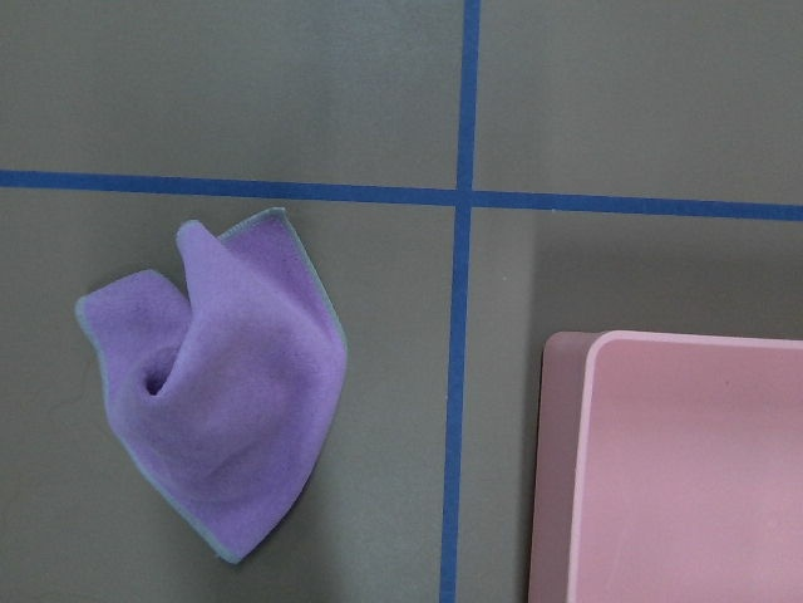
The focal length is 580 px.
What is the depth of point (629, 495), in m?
0.368
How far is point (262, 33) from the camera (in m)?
0.354
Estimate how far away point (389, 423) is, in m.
0.365
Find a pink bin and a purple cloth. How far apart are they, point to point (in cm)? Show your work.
Pink bin: pixel (670, 467), depth ≈ 36.9 cm
Purple cloth: pixel (223, 380), depth ≈ 29.7 cm
Gap across the image ≈ 27.0 cm
Depth gap = 36.9 - 29.7 = 7.2 cm
Distance = sqrt(gap across the image^2 + depth gap^2) = sqrt(27.0^2 + 7.2^2) = 27.9 cm
